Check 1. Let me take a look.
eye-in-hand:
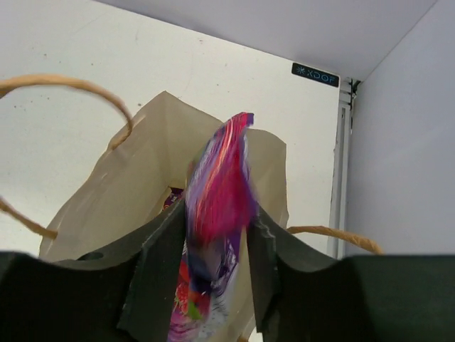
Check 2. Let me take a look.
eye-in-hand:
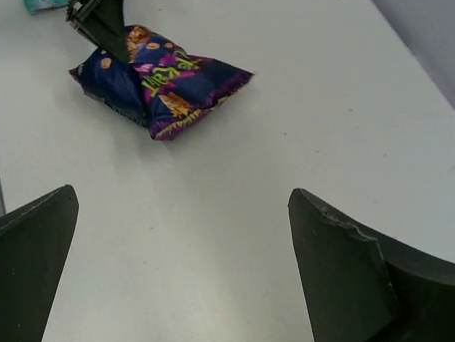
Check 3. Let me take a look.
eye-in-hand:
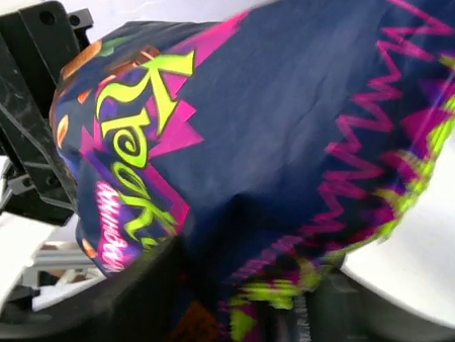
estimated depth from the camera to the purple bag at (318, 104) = 8.9cm
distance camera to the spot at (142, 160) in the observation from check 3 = 13.2cm
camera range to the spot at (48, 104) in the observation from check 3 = 22.0cm
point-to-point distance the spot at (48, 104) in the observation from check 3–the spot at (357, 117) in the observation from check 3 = 18.5cm
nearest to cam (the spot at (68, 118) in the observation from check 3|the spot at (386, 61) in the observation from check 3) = The spot at (386, 61) in the observation from check 3
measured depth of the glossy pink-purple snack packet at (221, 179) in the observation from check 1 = 12.7cm
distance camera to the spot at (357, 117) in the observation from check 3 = 8.3cm
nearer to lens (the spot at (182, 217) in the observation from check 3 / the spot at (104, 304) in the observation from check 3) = The spot at (104, 304) in the observation from check 3
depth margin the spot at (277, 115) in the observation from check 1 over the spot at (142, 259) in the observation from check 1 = 48.6cm
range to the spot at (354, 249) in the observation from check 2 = 9.4cm
